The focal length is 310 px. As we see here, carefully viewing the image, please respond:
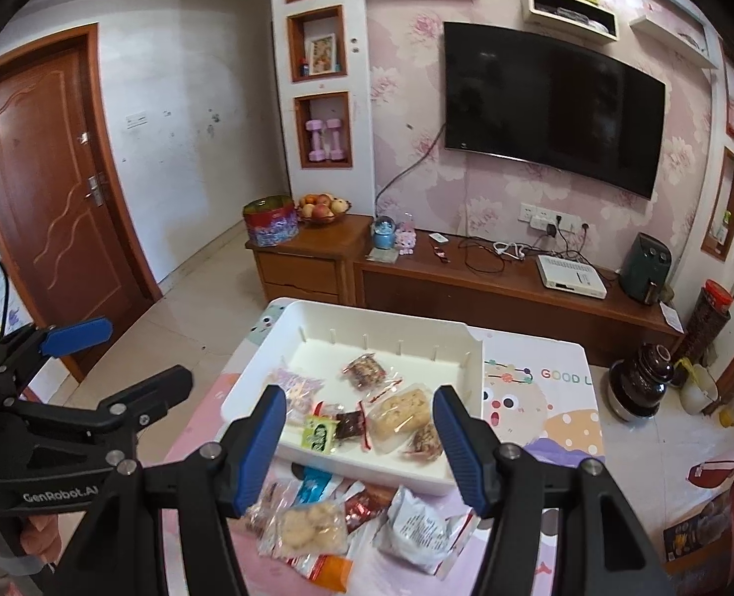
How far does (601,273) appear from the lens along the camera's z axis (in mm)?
1193

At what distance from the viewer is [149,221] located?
5.242 ft

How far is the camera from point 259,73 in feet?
6.843

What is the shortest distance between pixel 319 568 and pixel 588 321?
4.294ft

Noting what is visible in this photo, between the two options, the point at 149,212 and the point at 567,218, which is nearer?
the point at 567,218

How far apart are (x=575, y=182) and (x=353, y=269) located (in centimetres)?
112.0

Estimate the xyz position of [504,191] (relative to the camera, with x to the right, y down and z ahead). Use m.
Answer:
(0.639, -0.501, 1.250)

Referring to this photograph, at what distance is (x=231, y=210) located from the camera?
2341mm

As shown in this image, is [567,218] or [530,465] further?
[567,218]

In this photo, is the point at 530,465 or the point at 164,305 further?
the point at 164,305

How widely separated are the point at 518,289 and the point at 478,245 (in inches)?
14.06

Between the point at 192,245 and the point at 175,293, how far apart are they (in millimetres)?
426

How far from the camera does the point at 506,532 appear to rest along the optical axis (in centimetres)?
4.5

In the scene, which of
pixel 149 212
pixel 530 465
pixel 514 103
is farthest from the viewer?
pixel 149 212

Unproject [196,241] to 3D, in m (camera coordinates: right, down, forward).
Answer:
(-1.312, -0.452, 2.055)

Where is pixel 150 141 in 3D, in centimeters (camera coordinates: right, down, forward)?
(-139.3, -104.3, 140.3)

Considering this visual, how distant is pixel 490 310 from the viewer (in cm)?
121.0

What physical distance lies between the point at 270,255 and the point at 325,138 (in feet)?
2.103

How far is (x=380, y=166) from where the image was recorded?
138.6 centimetres

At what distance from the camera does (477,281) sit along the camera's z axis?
1.158 meters

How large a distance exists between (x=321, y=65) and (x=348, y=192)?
66.5 centimetres

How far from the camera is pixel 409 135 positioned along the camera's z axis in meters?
1.247

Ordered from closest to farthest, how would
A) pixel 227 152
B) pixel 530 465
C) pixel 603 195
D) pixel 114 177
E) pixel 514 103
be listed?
pixel 530 465 → pixel 514 103 → pixel 603 195 → pixel 114 177 → pixel 227 152
